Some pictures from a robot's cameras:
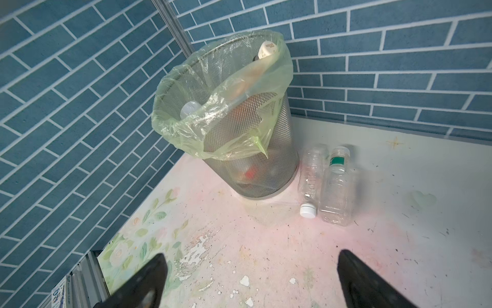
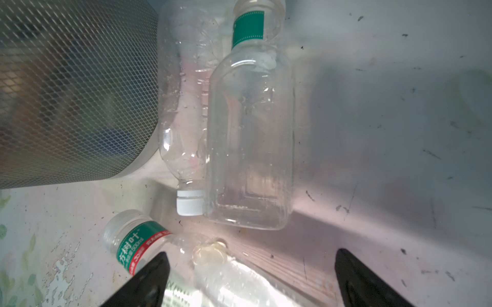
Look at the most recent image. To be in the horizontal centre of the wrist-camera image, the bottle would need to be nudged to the right.
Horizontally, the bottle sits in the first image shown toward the right.
